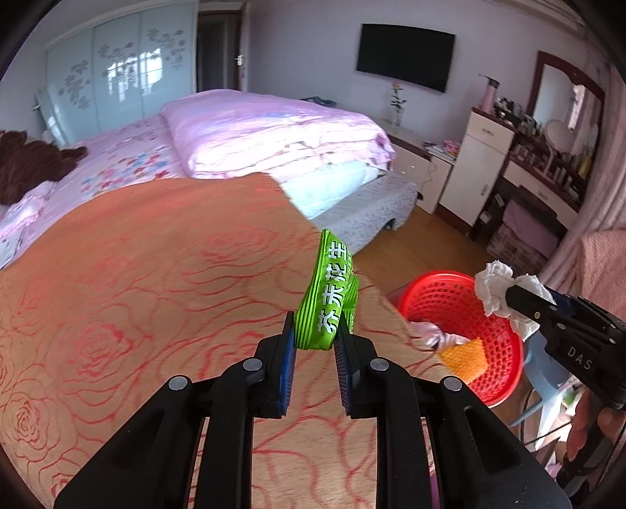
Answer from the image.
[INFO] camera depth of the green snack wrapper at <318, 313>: 10 centimeters.
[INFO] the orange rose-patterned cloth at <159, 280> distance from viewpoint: 20 centimeters.
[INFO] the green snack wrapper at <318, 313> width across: 2 centimeters.
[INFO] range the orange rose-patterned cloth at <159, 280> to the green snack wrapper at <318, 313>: 18 centimeters.
